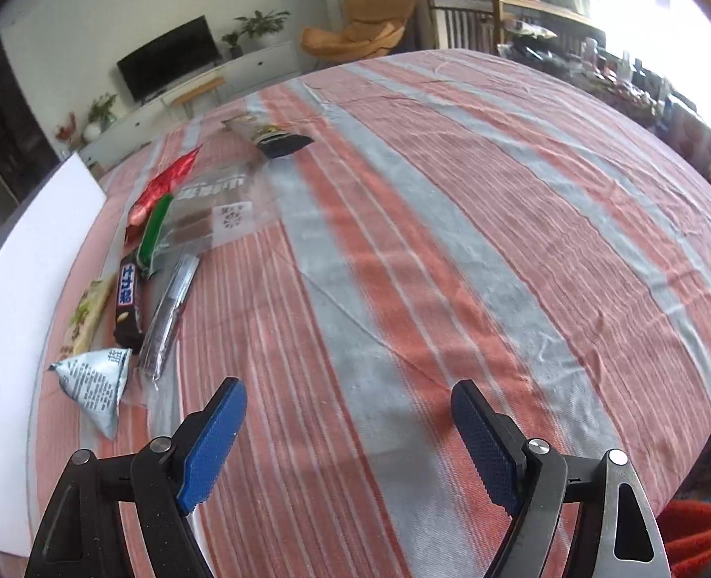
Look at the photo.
[request] Estimate depth: the spot at pixel (274, 478). Round it.
[reply] 11 cm
[request] Where along the depth axis is the spot at pixel (366, 173), counting from the camera? Round it.
[reply] 22 cm
[request] Looking at this photo, is the spot at pixel (515, 190) farther from the camera than the spot at pixel (160, 98)? (yes/no)
[reply] No
[request] Need the closer of the spot at pixel (145, 176) and the spot at pixel (310, 502) to the camera.
[reply] The spot at pixel (310, 502)
[request] Tell me the distance from the viewpoint to the spot at pixel (131, 217). Round it.
[reply] 22 cm
[request] Give me the direct distance from the spot at pixel (145, 176) to the spot at pixel (131, 217). Round it.
[reply] 18 cm
[request] How long would a straight line from the spot at pixel (310, 502) to the spot at pixel (160, 98) be? Round it.
[reply] 291 cm
